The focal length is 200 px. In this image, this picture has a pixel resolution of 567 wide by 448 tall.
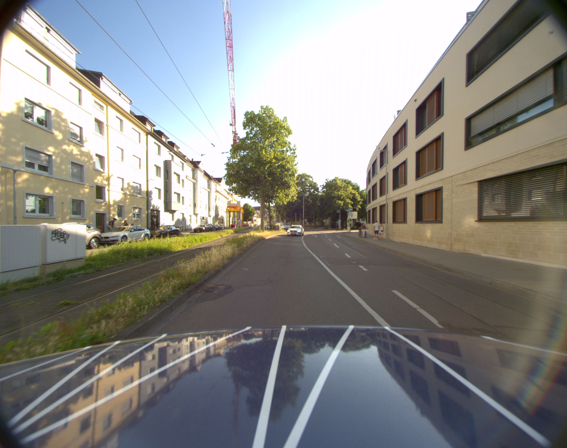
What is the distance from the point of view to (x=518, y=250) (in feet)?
24.0

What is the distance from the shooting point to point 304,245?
18.7m

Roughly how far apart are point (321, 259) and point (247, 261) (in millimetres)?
4434

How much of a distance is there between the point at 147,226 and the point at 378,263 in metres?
27.3

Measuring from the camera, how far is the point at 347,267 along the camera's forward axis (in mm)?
9189

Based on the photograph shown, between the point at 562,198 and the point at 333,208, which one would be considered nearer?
the point at 562,198

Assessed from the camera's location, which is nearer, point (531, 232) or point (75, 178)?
point (531, 232)

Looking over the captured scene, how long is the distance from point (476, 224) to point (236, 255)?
10950 millimetres

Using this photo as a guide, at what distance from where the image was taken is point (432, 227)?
12.2 m

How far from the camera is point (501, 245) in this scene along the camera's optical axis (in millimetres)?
7900

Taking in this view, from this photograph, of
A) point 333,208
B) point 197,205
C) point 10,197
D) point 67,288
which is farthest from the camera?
point 333,208

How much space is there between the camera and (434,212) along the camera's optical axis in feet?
39.4

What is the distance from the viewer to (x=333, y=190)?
2226 inches

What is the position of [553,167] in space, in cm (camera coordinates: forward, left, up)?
(603, -813, 177)

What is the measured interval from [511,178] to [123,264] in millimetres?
15006

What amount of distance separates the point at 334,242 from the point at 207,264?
18.0 meters

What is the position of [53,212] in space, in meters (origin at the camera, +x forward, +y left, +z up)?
(14.29, 16.55, 0.96)

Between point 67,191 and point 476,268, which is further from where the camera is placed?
point 67,191

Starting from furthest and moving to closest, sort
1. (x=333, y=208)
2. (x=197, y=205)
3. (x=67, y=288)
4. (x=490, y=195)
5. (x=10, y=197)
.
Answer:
(x=333, y=208) → (x=197, y=205) → (x=10, y=197) → (x=490, y=195) → (x=67, y=288)

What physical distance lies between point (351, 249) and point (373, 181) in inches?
564

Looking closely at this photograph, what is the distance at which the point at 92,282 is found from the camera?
5.94 meters

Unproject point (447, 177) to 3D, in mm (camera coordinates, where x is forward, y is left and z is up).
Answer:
(10734, -8753, 2642)

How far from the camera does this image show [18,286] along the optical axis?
15.8 feet
